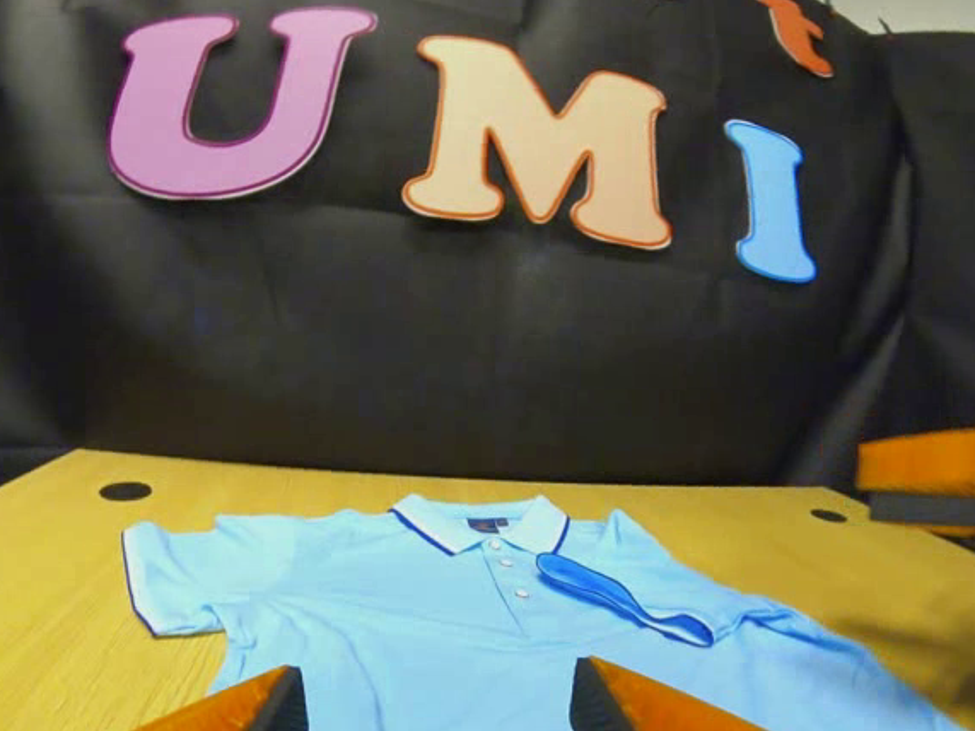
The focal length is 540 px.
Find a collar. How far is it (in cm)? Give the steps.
Location: (535, 530)
Edges: (405, 523), (567, 526)
Size in pixels = sqrt((567 - 405)^2 + (526 - 523)^2) = 162 px
Real size ≈ 13.7 cm
Distance from the camera = focal length * real size / size in pixels = 540 * 13.7 / 162 = 45.7 cm
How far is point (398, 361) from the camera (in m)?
0.573
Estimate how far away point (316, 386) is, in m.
0.568
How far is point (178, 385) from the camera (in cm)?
54.3
